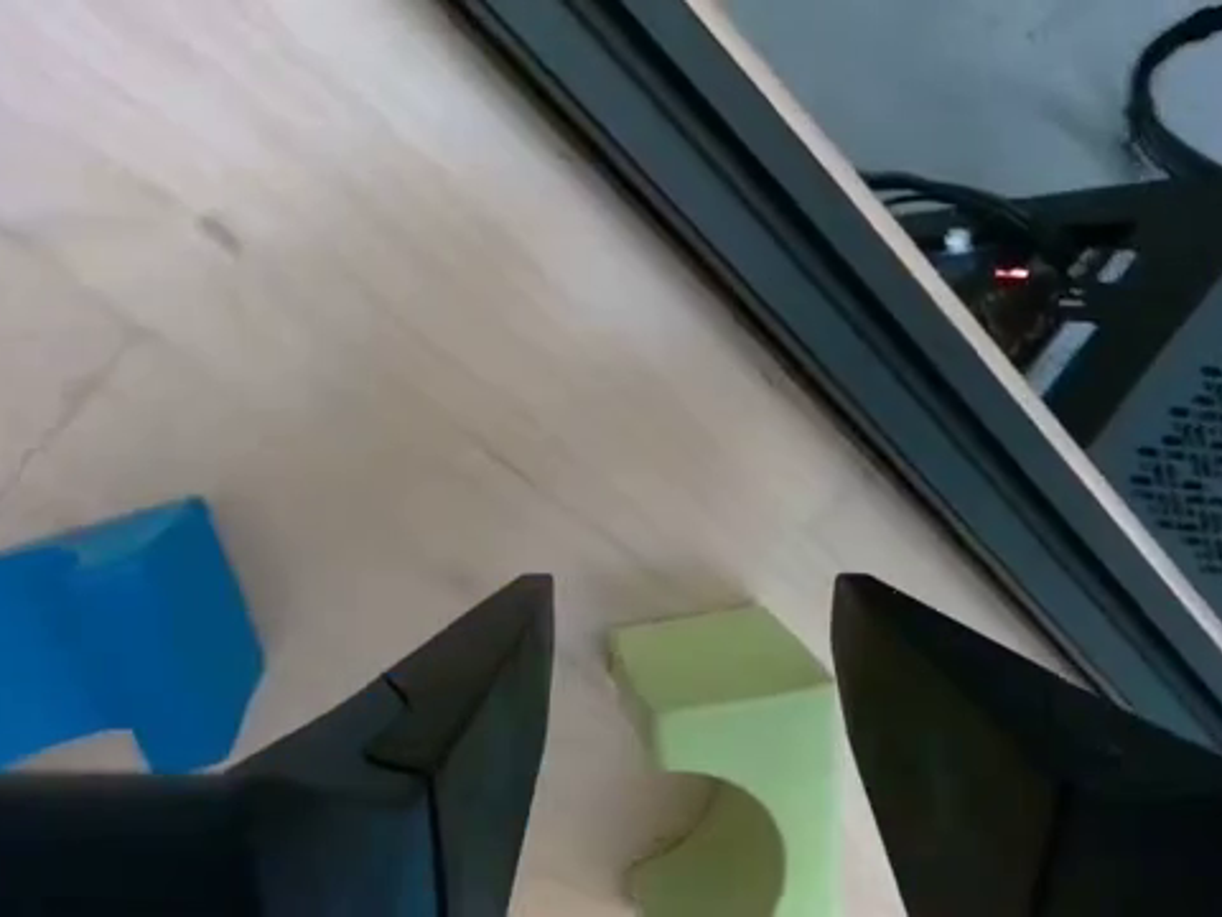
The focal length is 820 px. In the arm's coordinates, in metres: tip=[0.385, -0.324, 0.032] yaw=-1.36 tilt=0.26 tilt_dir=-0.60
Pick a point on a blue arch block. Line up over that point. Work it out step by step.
Blue arch block: at (47, 645)
Going straight down, the gripper lands at: (641, 537)
Gap right in the picture ≈ -0.089 m
Gap up in the picture ≈ -0.009 m
Picture right, in the arm's axes = (cos(yaw), sin(yaw)) = (cos(-1.36), sin(-1.36)) = (0.209, -0.978)
Picture up, in the arm's axes = (-sin(yaw), cos(yaw)) = (0.978, 0.209)
Move = gap right × picture right + gap up × picture up = -0.089 × (0.209, -0.978) + (-0.009) × (0.978, 0.209) = (-0.027, 0.085) m
New position = tip + move = (0.385, -0.324) + (-0.027, 0.085) = (0.358, -0.239) m
Length of the move = √((-0.027)² + 0.085²) = 0.089 m
Already lined up (within 0.02 m)? 0.089 ≥ 0.02, so no
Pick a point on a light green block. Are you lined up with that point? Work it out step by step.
Light green block: at (726, 686)
Going straight down, the gripper lands at: (641, 537)
Gap right in the picture ≈ 0.008 m
Gap up in the picture ≈ -0.017 m
Picture right, in the arm's axes = (cos(yaw), sin(yaw)) = (cos(-1.36), sin(-1.36)) = (0.209, -0.978)
Picture up, in the arm's axes = (-sin(yaw), cos(yaw)) = (0.978, 0.209)
Move = gap right × picture right + gap up × picture up = 0.008 × (0.209, -0.978) + (-0.017) × (0.978, 0.209) = (-0.015, -0.011) m
New position = tip + move = (0.385, -0.324) + (-0.015, -0.011) = (0.370, -0.335) m
Length of the move = √((-0.015)² + (-0.011)²) = 0.019 m
Lined up (within 0.02 m)? 0.019 < 0.02, so yes
